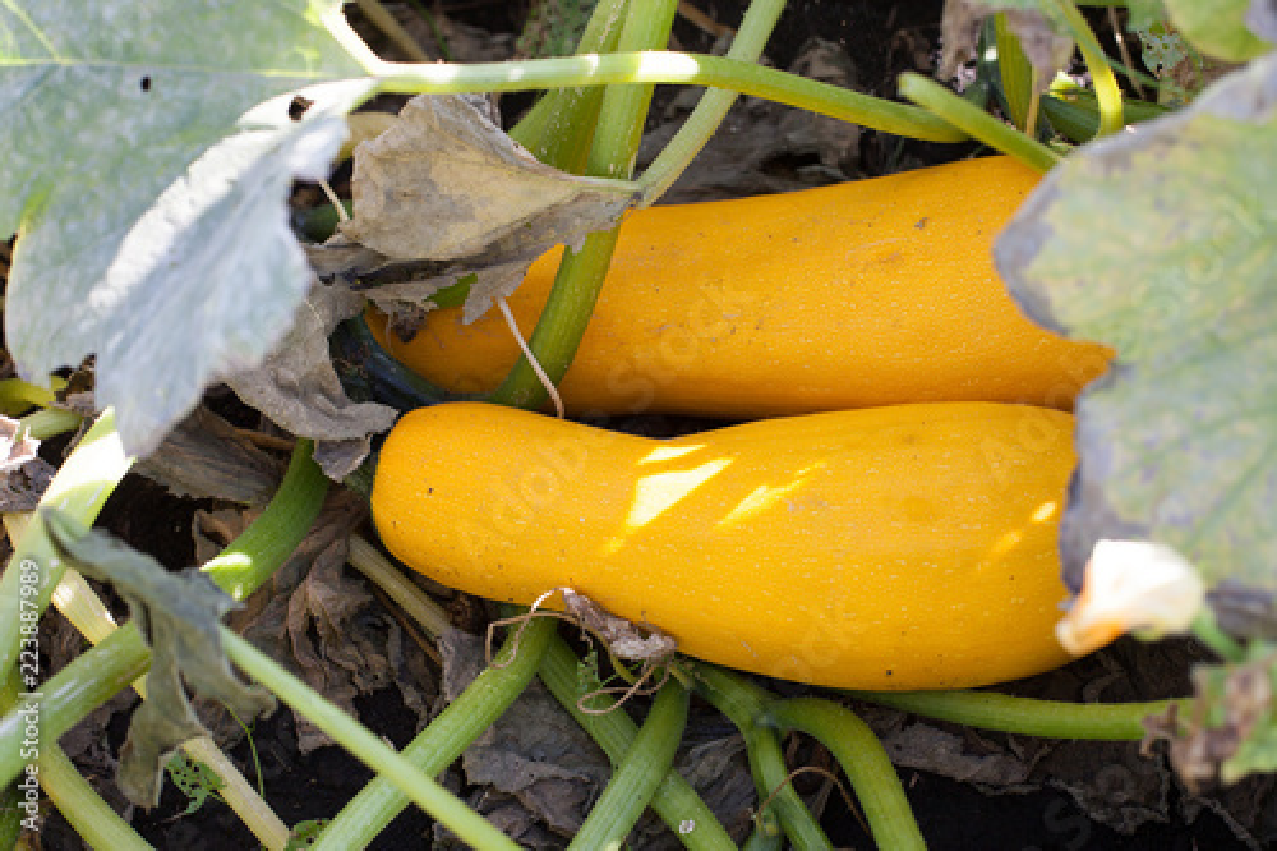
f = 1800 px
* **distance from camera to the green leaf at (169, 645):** 52.4 cm
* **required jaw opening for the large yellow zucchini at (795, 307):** 8.0 cm
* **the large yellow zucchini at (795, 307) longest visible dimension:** 26.8 cm
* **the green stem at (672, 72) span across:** 1.0 cm
